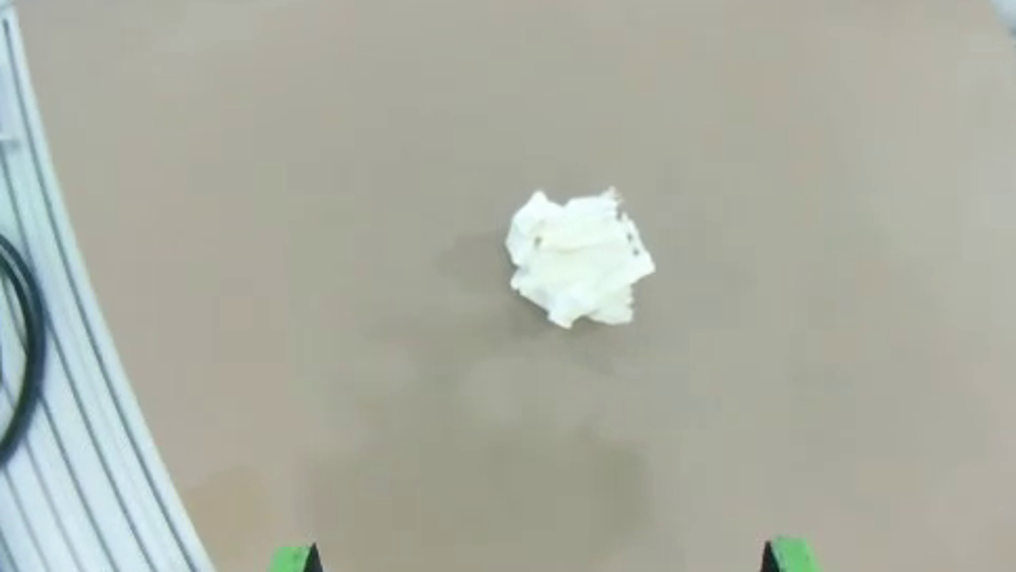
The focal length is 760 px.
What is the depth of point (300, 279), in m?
0.367
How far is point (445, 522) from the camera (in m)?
0.365
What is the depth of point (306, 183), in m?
0.372
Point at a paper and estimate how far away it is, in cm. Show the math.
Pixel: (581, 256)
Edge pixels: (512, 259), (650, 259)
Span in the image = 650 - 512 = 138 px
True span ≈ 6.5 cm
Distance from the camera = focal length * true span / span in the image = 760 * 6.5 / 138 = 35.8 cm
